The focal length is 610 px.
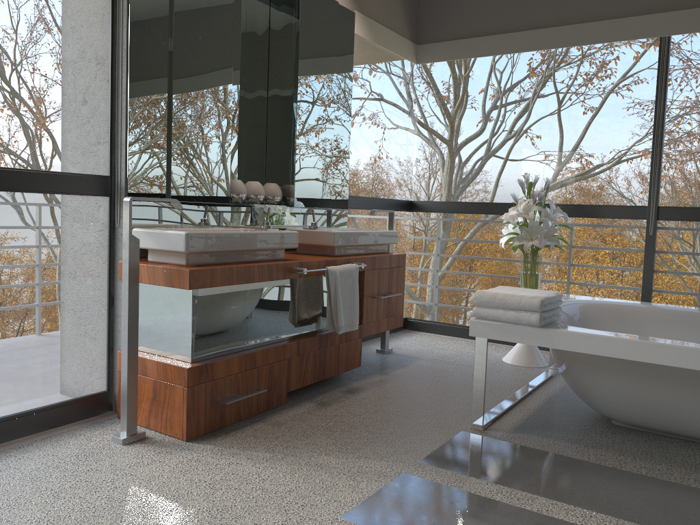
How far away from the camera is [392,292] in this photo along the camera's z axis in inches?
152

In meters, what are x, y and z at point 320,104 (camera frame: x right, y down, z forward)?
(-0.18, -0.96, 3.82)

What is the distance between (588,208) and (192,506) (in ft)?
11.1

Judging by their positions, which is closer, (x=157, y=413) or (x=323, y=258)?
(x=157, y=413)

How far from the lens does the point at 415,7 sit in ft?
15.9

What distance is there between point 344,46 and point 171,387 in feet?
8.39

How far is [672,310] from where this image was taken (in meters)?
3.34

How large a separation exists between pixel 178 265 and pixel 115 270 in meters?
0.39

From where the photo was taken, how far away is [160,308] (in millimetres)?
2622

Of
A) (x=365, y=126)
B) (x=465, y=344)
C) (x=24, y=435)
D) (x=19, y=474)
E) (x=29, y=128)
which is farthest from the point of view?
(x=29, y=128)

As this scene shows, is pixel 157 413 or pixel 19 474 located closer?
pixel 19 474

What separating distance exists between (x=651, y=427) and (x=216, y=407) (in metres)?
1.94

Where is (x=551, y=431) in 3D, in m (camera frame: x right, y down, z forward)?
(0.92, 0.80, 2.77)

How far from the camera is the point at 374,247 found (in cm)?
384

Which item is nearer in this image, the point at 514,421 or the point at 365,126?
the point at 514,421

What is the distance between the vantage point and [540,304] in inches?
100

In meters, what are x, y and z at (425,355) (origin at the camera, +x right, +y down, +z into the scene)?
(0.52, 0.68, 4.19)

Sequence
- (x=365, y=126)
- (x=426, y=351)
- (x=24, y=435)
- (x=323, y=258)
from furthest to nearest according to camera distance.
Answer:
(x=365, y=126)
(x=426, y=351)
(x=323, y=258)
(x=24, y=435)

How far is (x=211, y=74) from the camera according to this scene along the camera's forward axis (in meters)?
3.04

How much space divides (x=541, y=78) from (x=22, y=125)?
56.4 feet

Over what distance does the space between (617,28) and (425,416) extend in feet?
9.72

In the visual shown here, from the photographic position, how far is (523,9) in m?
4.43

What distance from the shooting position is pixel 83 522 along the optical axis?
5.97 feet
